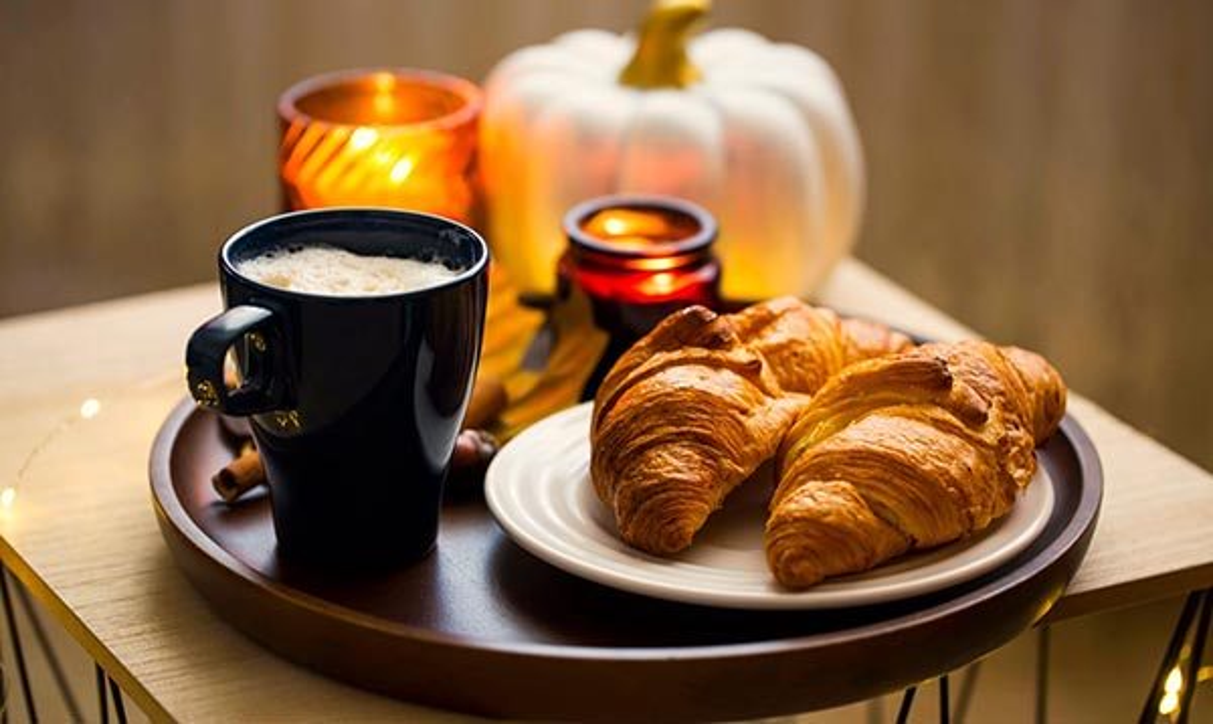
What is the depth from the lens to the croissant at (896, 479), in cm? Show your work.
Edge pixels: (771, 498), (1066, 404)
Real span across the view ≈ 12.4 cm
Span in the image = √((1066 − 771)² + (498 − 404)²) = 310 px
Focal length ≈ 2930 px
Depth = focal length × real span ÷ span in the image = 2930 × 12.4 ÷ 310 = 117.2 cm
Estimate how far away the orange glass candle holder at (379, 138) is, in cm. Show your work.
Edge pixels: (277, 148), (478, 147)
Real span across the view ≈ 10.2 cm
Span in the image = √((478 − 277)² + (148 − 147)²) = 201 px
Depth = focal length × real span ÷ span in the image = 2930 × 10.2 ÷ 201 = 148.7 cm
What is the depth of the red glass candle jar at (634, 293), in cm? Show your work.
Edge pixels: (587, 201), (586, 401)
Real span across the view ≈ 9.3 cm
Span in the image = √((587 − 586)² + (401 − 201)²) = 200 px
Depth = focal length × real span ÷ span in the image = 2930 × 9.3 ÷ 200 = 136.2 cm
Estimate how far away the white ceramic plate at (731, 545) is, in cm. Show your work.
Edge pixels: (488, 467), (1041, 535)
Real span across the view ≈ 22.5 cm
Span in the image = √((1041 − 488)² + (535 − 467)²) = 557 px
Depth = focal length × real span ÷ span in the image = 2930 × 22.5 ÷ 557 = 118.4 cm
